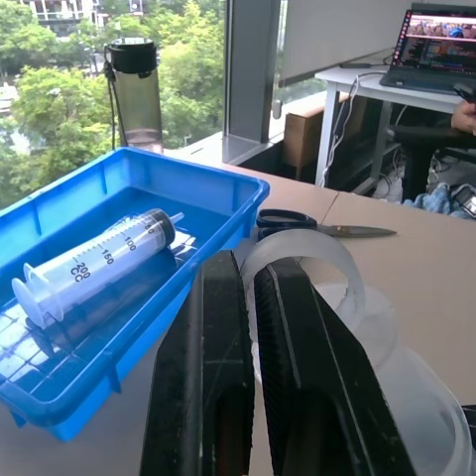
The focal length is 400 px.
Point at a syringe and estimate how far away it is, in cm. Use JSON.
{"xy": [73, 277], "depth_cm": 36.7}
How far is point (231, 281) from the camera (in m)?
0.076
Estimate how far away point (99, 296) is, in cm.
39.0
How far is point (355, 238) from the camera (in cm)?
48.2
